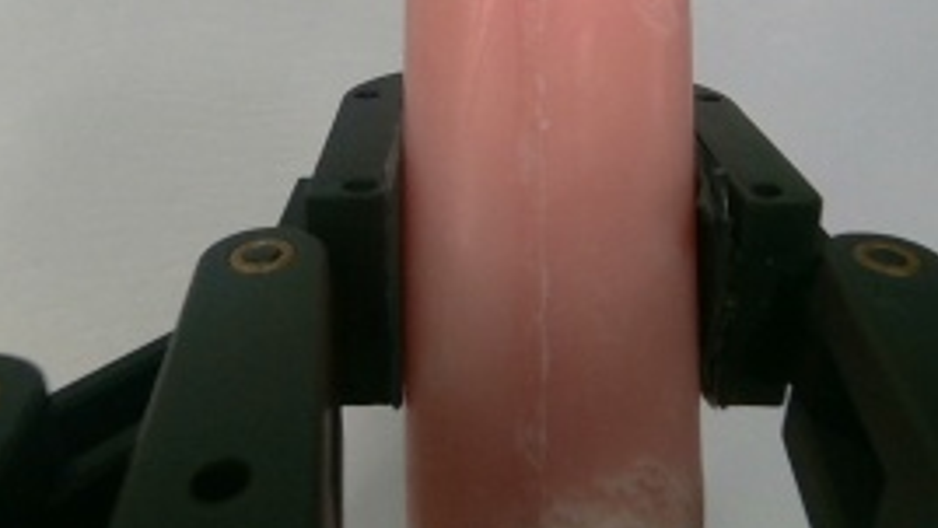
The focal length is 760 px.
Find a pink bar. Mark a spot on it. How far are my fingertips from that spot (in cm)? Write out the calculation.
Where the fingertips would meet: pixel (516, 124), depth ~ 10.8 cm
Pink bar: pixel (551, 347), depth ~ 7.7 cm
Forward = object depth - fingertip depth = 7.7 - 10.8 = -3.1 cm
Right of the fingertips ~ 0.2 cm
Down from the fingertips ~ 2.4 cm
Distance = sqrt(forward**2 + right**2 + down**2) = sqrt((-3.1)**2 + 0.2**2 + 2.4**2) = 3.9 cm
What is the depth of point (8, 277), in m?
0.178
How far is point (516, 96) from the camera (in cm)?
7.9
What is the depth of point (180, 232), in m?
0.184
